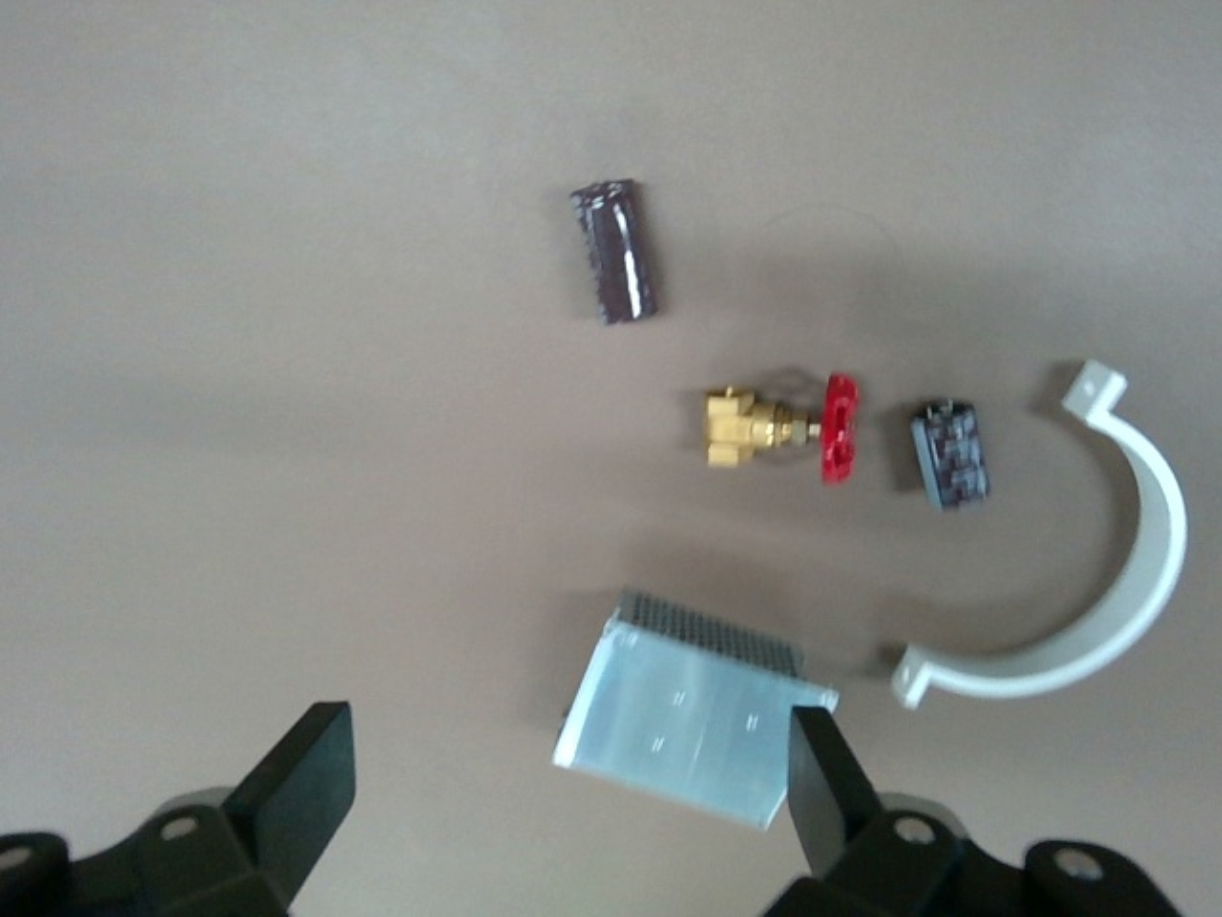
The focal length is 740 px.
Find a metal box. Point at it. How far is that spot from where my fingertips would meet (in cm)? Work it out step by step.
Where the fingertips would meet: at (570, 746), depth ≈ 16.4 cm
Metal box: at (690, 723), depth ≈ 40.0 cm
Ahead = object depth - fingertip depth = 40.0 - 16.4 = 23.6 cm
Right of the fingertips ≈ 5.0 cm
Down from the fingertips ≈ 7.6 cm
Straight-line distance = sqrt(ahead^2 + right^2 + down^2) = sqrt(23.6^2 + 5.0^2 + 7.6^2) = 25.3 cm
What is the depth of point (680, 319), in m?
0.366
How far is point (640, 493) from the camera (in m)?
0.399
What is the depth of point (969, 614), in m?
0.409
